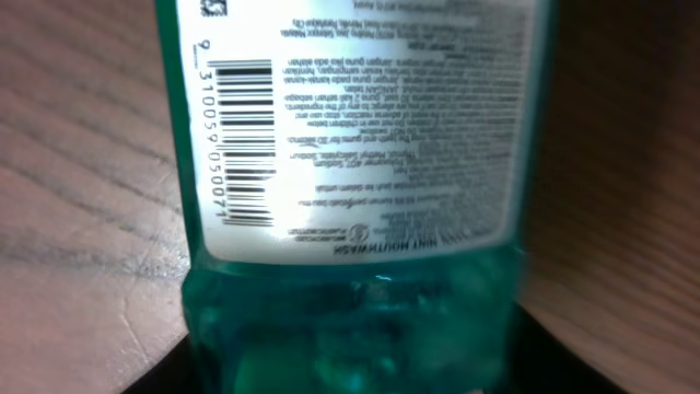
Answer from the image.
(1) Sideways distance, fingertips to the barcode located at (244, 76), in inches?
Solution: The left/right displacement of the barcode located at (244, 76) relative to the tool tip is 0.6 inches to the left.
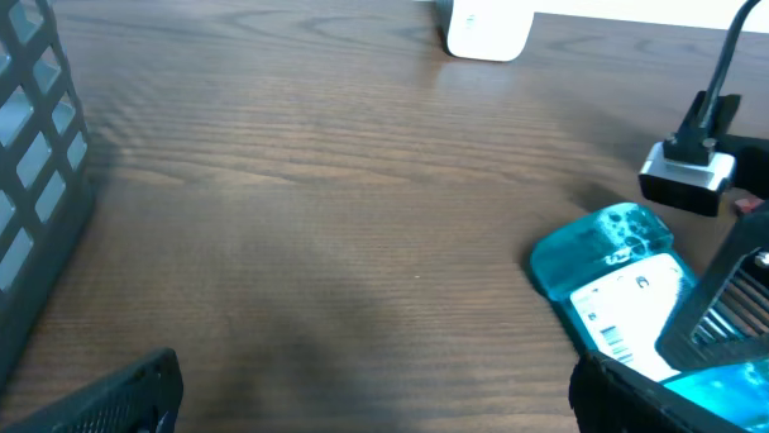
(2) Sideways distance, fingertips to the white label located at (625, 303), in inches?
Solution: The left/right displacement of the white label located at (625, 303) relative to the tool tip is 5.5 inches to the right.
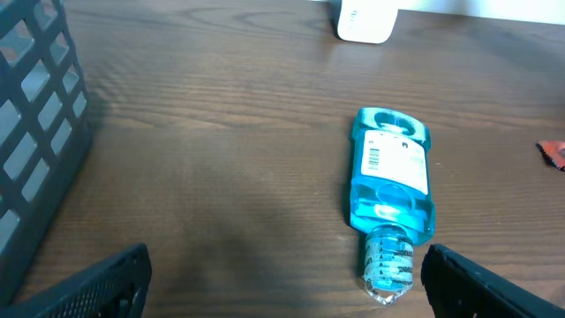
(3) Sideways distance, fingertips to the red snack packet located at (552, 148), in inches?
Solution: The left/right displacement of the red snack packet located at (552, 148) relative to the tool tip is 12.4 inches to the right.
